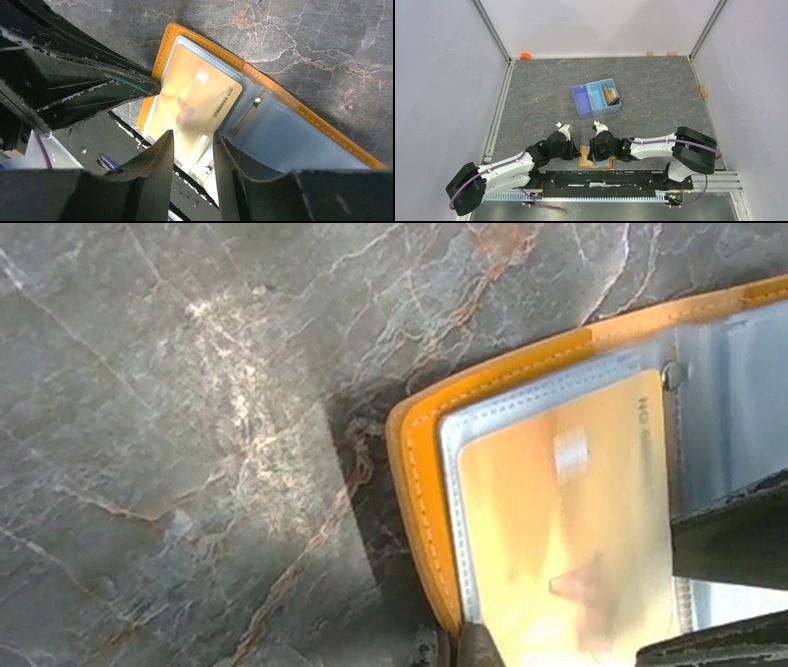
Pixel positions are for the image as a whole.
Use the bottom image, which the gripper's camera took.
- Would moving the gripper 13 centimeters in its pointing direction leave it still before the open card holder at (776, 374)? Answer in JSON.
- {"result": false}
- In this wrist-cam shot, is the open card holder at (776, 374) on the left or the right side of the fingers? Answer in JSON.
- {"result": "right"}
